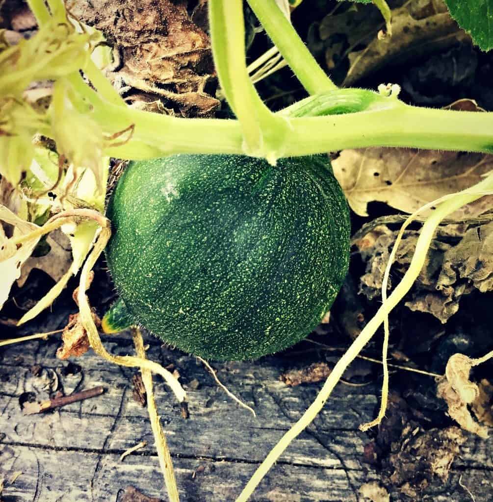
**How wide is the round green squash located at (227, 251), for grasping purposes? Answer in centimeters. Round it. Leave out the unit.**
8

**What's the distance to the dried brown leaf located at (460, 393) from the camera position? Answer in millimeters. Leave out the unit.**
290

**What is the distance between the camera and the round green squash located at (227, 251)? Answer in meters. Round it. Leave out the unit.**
0.28

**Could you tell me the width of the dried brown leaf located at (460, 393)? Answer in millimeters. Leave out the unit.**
15

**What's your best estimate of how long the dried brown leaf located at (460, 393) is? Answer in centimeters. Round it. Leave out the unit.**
3

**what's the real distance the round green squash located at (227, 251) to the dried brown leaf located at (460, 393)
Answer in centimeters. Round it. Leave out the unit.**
10

